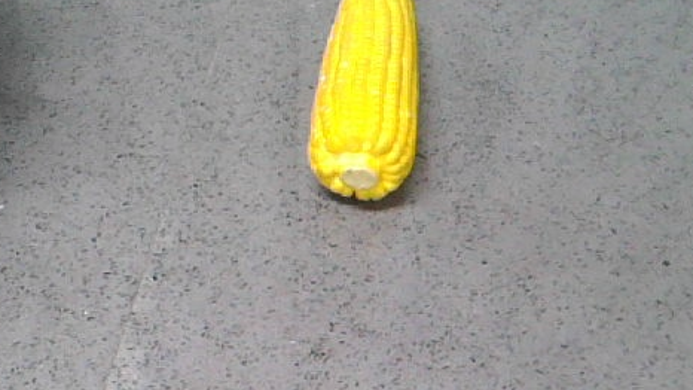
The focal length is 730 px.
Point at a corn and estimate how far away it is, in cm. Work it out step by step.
Pixel: (365, 115)
Edges: (321, 77), (418, 84)
Span in the image = √((418 − 321)² + (84 − 77)²) = 97 px
True span ≈ 4.8 cm
Depth = focal length × true span ÷ span in the image = 730 × 4.8 ÷ 97 = 36.1 cm
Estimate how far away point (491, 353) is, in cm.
31.1
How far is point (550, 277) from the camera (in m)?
0.335
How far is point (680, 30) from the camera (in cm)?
45.0
